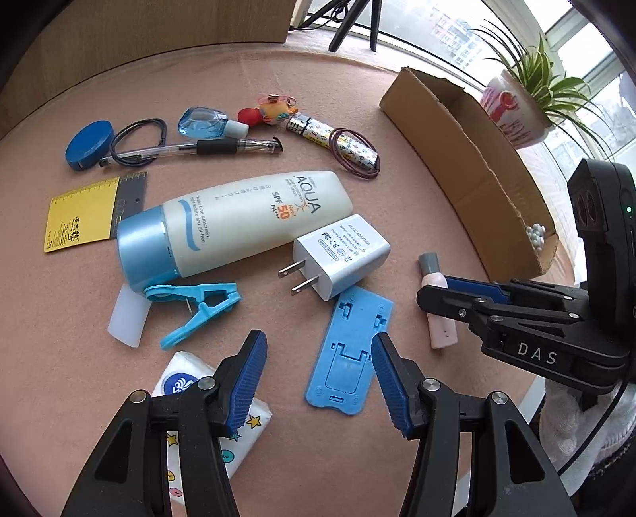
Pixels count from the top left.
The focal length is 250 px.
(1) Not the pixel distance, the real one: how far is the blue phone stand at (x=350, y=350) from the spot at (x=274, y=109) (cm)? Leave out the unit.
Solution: 18.7
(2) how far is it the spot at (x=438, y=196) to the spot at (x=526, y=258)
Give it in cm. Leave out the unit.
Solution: 10.9
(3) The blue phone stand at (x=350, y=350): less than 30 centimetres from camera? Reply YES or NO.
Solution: YES
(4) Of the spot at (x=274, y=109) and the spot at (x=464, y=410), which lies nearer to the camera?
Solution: spot at (x=464, y=410)
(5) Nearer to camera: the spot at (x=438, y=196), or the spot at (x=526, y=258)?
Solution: spot at (x=526, y=258)
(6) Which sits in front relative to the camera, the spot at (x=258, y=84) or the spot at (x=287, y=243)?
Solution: spot at (x=287, y=243)
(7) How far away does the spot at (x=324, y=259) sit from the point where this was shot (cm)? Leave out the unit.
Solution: 12.9
